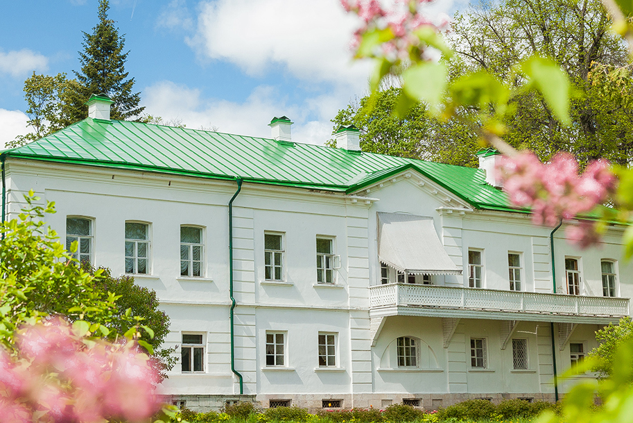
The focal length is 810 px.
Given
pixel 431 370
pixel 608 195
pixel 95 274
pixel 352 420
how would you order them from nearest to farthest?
pixel 608 195 → pixel 95 274 → pixel 352 420 → pixel 431 370

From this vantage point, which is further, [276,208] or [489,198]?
[489,198]

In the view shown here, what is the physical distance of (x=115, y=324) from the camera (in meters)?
6.29

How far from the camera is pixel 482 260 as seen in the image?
3047cm

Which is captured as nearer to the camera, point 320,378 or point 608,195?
point 608,195

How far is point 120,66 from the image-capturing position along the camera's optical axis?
50839 millimetres

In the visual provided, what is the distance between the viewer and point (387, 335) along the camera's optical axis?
27501mm

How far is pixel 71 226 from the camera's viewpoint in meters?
23.0

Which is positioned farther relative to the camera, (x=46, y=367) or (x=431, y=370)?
(x=431, y=370)

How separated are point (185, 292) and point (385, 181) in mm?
8149

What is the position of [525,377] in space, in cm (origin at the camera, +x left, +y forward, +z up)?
(-778, 3024, -618)

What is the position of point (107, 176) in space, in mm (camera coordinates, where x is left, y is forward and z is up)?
(6074, 23516, 1009)

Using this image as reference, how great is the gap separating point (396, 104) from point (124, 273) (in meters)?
22.5

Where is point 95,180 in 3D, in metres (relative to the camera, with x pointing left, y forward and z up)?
(6.39, 23.33, 0.90)

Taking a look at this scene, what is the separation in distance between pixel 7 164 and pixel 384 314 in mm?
12635

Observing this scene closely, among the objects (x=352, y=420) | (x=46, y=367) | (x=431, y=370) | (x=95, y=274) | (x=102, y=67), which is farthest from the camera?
(x=102, y=67)

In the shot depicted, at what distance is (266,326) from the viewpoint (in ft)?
83.5

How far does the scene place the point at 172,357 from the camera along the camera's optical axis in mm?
23270

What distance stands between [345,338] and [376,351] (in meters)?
1.22

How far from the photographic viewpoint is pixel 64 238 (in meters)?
21.7

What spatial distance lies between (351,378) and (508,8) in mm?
21568

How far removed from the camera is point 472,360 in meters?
29.4

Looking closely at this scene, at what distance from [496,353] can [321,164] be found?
374 inches
